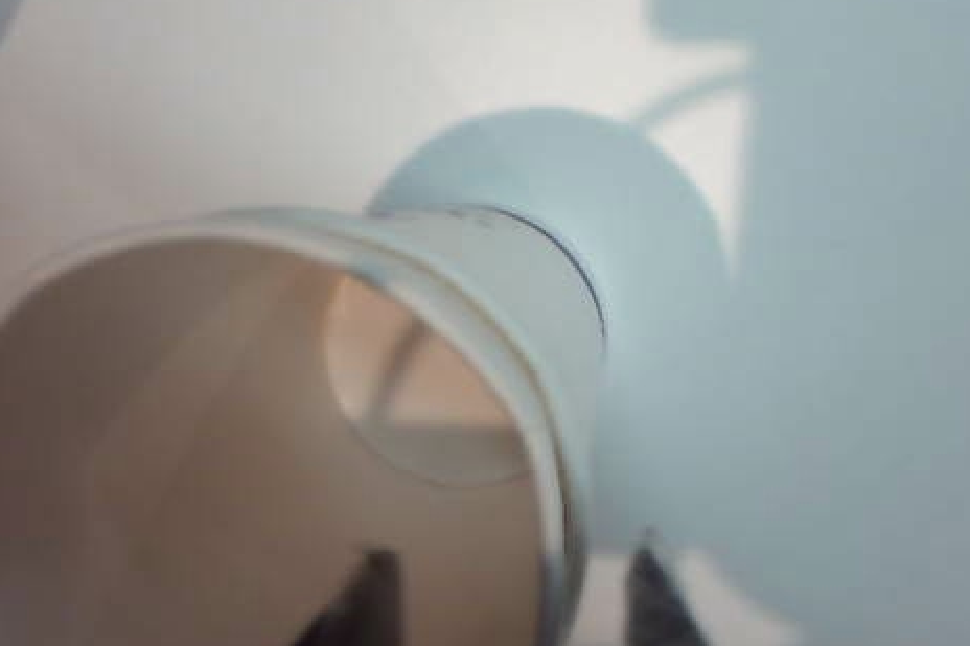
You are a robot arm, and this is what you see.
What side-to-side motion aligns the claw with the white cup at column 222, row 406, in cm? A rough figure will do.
5 cm left
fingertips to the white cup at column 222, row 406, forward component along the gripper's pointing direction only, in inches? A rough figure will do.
about 2 in
